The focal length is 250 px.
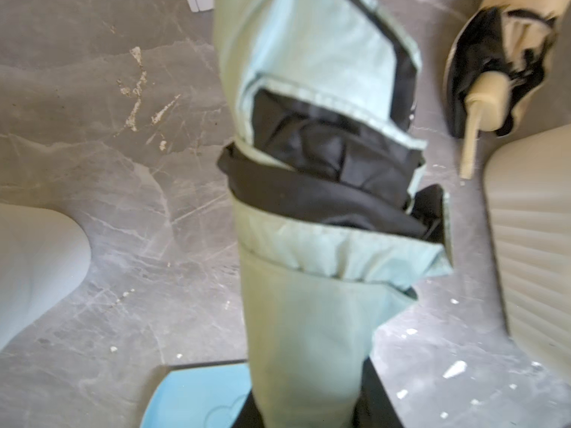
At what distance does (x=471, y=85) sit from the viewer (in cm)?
20.6

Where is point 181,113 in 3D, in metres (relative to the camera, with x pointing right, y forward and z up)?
(-0.083, 0.213, 0.077)

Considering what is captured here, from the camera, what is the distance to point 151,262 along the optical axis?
0.714 ft

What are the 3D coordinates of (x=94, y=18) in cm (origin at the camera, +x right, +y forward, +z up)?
(-14.3, 20.3, 13.9)

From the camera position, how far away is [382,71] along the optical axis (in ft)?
0.17

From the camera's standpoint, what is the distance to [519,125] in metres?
0.24

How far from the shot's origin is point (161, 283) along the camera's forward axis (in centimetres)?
21.9

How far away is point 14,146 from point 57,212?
5.3 cm

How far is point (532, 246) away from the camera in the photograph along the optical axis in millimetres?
201

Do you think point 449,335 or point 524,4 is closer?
point 524,4

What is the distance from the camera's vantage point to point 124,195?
21.3 centimetres

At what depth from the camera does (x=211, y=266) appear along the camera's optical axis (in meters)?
0.22

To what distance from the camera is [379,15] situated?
51 mm

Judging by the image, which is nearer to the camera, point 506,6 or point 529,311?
point 506,6

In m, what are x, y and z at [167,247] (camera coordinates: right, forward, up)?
(-0.095, 0.218, -0.025)

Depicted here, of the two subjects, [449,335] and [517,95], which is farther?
[449,335]

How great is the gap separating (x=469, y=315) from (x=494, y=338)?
4.2cm

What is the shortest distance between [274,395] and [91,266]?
0.702ft

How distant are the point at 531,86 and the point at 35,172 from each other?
0.40 m

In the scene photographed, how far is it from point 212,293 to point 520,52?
0.31 metres

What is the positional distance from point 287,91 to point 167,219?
7.59 inches
